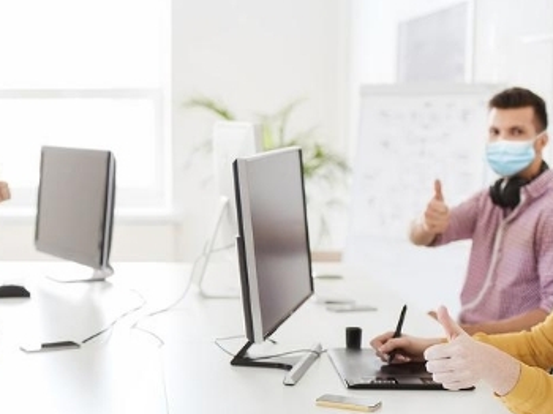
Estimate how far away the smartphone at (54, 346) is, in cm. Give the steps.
Edge pixels: (20, 350), (80, 343)
Actual span across the view ≈ 14.8 cm
Span in pixels = √((80 - 20)² + (350 - 343)²) = 60 px
Focal length ≈ 1100 px
Depth = focal length · actual span / span in pixels = 1100 · 14.8 / 60 = 271.3 cm
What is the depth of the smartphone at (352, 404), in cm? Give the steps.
Edge pixels: (316, 399), (380, 407)
Actual span across the view ≈ 12.5 cm
Span in pixels = √((380 - 316)² + (407 - 399)²) = 64 px
Depth = focal length · actual span / span in pixels = 1100 · 12.5 / 64 = 214.8 cm
